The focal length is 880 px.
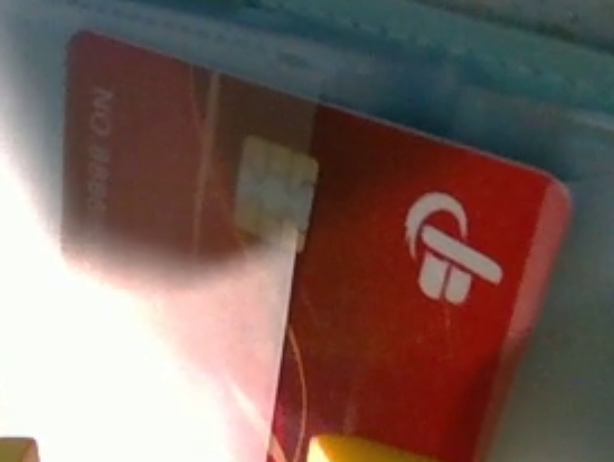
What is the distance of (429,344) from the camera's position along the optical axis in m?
0.090

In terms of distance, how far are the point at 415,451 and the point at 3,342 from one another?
0.065 metres

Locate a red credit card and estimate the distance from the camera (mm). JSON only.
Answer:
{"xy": [426, 259], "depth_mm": 86}

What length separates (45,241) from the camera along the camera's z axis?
113 mm

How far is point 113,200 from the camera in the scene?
0.104 m

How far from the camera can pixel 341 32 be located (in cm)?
8.7

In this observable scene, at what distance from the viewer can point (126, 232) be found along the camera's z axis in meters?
0.105

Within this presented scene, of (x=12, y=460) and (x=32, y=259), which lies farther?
(x=32, y=259)

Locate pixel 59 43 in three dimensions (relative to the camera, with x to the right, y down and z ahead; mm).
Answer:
(-29, -22, 100)

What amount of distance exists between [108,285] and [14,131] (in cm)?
2.3

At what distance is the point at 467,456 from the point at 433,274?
2.0cm

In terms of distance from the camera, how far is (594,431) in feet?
0.292

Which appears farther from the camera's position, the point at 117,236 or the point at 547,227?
the point at 117,236

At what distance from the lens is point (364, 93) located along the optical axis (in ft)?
0.277

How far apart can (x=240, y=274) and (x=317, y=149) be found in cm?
1.9

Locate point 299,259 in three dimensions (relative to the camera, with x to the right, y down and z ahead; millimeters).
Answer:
(-1, 3, 93)

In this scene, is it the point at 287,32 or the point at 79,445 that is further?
the point at 79,445

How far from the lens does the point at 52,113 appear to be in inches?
4.11
